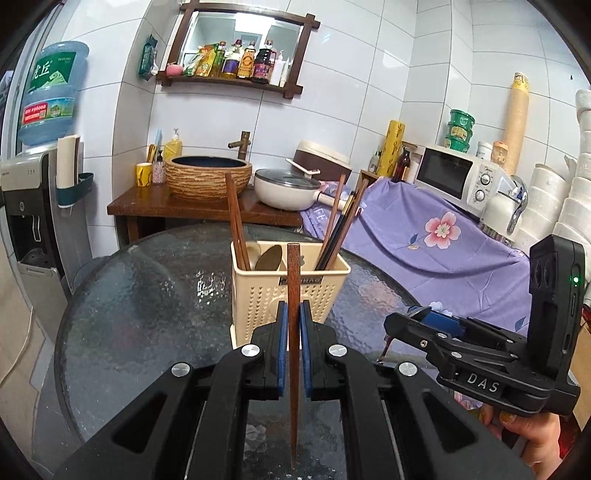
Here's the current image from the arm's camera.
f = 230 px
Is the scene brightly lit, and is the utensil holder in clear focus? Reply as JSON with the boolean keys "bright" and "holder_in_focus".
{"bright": true, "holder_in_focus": true}
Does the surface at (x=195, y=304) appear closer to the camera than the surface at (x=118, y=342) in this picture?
no
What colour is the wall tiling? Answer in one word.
White
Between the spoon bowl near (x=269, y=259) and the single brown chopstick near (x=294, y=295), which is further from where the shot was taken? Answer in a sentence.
I think the spoon bowl.
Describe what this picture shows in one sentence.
A black gripper holds a brown chopstick in front of a cream utensil holder on a dark round glass table, with a pot, a woven basket, a microwave and a water dispenser around it in a tiled room.
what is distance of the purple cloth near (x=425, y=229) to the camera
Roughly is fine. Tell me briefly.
Maybe 833 mm.
